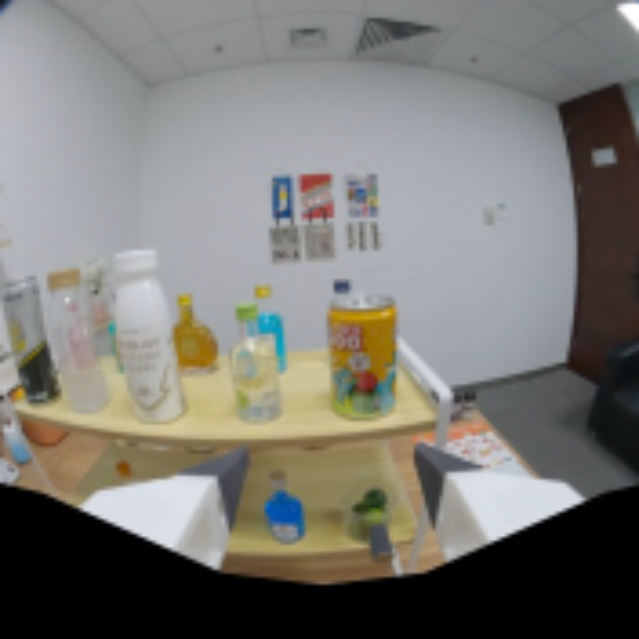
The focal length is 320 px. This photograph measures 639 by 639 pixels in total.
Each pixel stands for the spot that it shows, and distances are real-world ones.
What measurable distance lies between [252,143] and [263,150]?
3.67 inches

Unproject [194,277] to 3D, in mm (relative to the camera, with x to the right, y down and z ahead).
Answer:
(-838, -270, 1995)

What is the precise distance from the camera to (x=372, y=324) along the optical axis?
0.227 meters

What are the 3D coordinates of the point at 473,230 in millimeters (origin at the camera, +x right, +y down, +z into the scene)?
(1103, -623, 2014)

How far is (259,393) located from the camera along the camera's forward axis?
24.6 centimetres

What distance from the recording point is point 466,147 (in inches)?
73.30

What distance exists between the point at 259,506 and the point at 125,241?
1900 mm

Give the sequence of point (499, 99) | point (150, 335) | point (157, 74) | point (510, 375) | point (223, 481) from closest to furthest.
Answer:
point (223, 481), point (150, 335), point (157, 74), point (499, 99), point (510, 375)

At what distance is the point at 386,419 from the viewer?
247mm

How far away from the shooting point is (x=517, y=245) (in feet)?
6.739

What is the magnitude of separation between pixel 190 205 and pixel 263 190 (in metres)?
0.499

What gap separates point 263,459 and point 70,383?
0.305m

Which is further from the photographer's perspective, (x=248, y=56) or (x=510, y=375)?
(x=510, y=375)

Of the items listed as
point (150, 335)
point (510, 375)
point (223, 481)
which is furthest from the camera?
point (510, 375)

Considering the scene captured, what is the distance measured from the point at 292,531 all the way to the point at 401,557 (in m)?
0.242

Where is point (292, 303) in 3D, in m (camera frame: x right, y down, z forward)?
(-0.179, -0.105, 2.072)

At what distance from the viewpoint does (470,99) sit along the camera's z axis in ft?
5.780

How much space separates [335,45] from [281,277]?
5.381 ft

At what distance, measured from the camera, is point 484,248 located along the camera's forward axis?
80.66 inches

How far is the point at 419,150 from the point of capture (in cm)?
186.4

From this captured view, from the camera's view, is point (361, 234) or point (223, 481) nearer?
point (223, 481)

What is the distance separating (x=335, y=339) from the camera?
240 millimetres

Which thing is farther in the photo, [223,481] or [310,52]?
[310,52]
